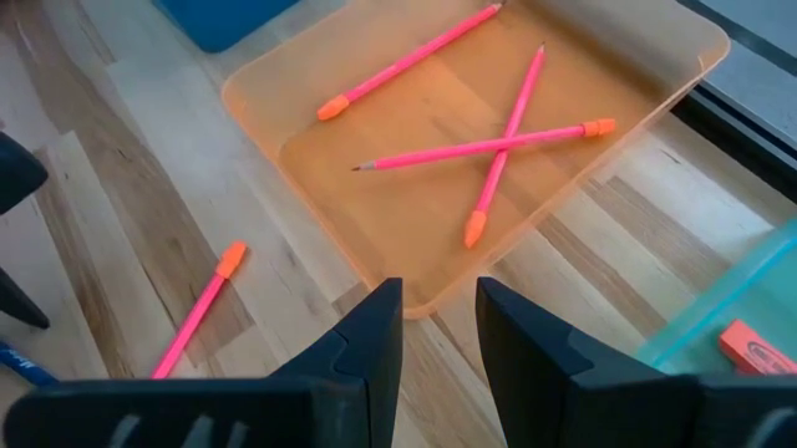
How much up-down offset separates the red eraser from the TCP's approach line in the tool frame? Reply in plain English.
Offset is 85 mm down.

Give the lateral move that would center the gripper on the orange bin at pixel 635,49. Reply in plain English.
Estimate: 154 mm right.

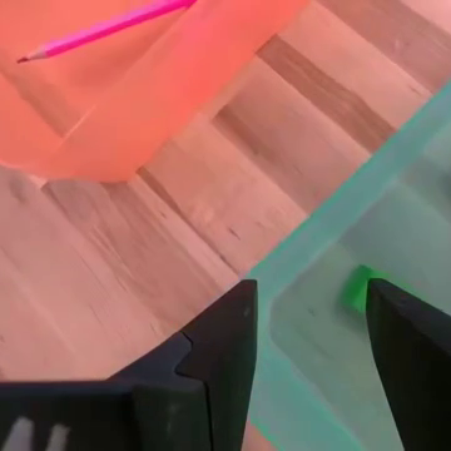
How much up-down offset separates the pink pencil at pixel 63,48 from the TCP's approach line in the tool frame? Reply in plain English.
Offset is 70 mm up.

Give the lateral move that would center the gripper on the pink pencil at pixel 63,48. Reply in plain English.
Estimate: 133 mm left.

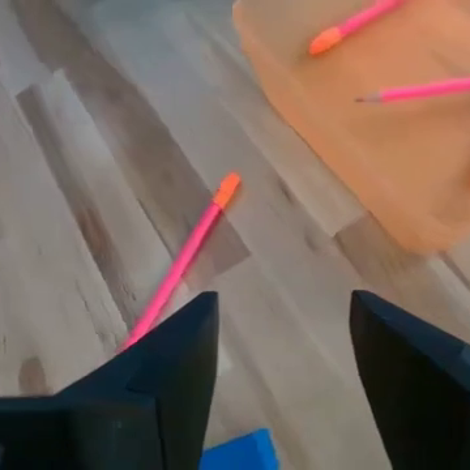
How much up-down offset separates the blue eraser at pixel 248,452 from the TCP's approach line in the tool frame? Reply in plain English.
Offset is 126 mm down.

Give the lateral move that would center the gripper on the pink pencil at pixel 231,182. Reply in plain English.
Estimate: 23 mm left.

